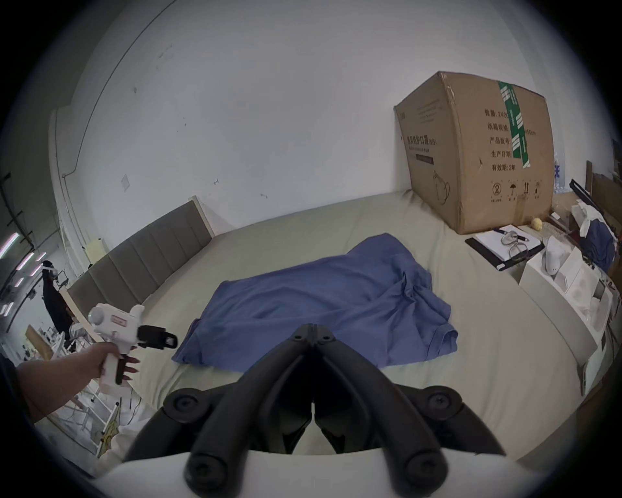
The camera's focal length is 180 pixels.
farthest of the surface at (382,97) and the surface at (240,165): The surface at (240,165)
farthest of the surface at (431,324) and the surface at (207,367): The surface at (207,367)
farthest of the surface at (326,147) and the surface at (260,195): The surface at (260,195)
the surface at (212,148) distance to camera: 104.2 cm
direct distance the surface at (240,165)–the surface at (326,147): 57.1 cm
direct distance the surface at (207,367)–the surface at (382,97): 132.8 cm
